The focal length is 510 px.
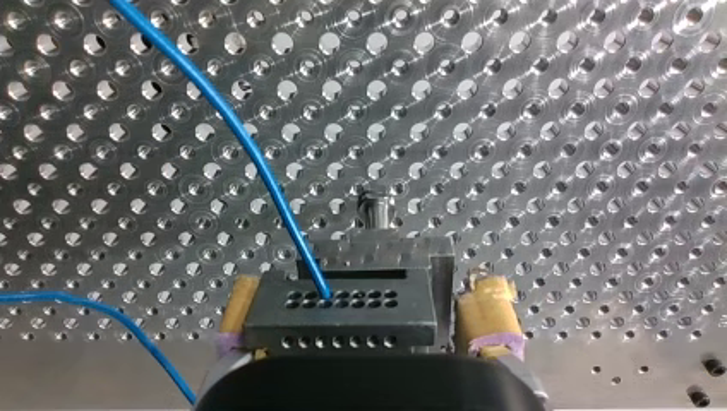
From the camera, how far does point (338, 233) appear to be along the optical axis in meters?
0.270

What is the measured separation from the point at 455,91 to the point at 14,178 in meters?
0.217

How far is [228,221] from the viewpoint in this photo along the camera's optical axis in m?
0.267

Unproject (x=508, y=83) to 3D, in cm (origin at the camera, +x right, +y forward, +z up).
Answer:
(6.3, 22.7, 6.0)

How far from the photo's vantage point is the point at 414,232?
27.0cm

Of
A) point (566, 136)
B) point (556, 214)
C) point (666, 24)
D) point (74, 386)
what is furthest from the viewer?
point (74, 386)

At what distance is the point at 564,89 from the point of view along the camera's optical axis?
228 millimetres

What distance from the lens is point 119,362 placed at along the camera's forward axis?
32.2 cm

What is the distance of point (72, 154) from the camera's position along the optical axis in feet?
0.812

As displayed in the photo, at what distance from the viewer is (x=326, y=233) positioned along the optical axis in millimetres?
270

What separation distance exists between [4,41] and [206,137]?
9.1 centimetres

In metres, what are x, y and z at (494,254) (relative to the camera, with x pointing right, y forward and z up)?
(0.069, 0.275, -0.018)

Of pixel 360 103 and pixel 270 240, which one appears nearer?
pixel 360 103

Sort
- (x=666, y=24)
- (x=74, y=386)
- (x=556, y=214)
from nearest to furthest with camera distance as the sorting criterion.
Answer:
(x=666, y=24) < (x=556, y=214) < (x=74, y=386)

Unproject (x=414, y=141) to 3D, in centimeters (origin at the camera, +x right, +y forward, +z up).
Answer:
(2.3, 24.2, 3.7)

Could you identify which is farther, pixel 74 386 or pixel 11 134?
pixel 74 386

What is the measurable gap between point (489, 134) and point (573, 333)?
0.461ft

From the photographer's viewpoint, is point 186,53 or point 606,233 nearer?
point 186,53

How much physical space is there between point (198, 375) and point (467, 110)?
0.233 meters

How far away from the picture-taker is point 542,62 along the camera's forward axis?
222 mm

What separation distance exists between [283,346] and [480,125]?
15.8 cm

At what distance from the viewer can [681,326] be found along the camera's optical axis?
0.303 metres

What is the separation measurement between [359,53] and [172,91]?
0.279 feet
